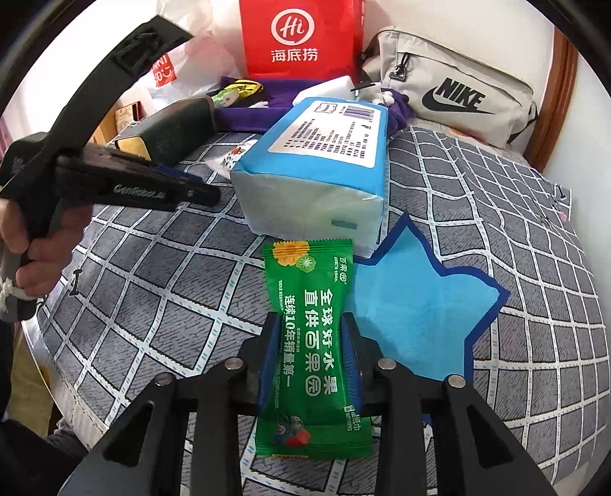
Distance (the green wet-wipe packet located at (313, 343), the surface at (168, 279)) (centimetres)	11
Distance (the surface at (341, 194), the surface at (452, 145)) (centimetres)	28
Distance (the surface at (318, 74), the surface at (185, 137)) (centimetres)	29
Distance (the surface at (127, 369), the surface at (182, 160)) (centimetres)	24
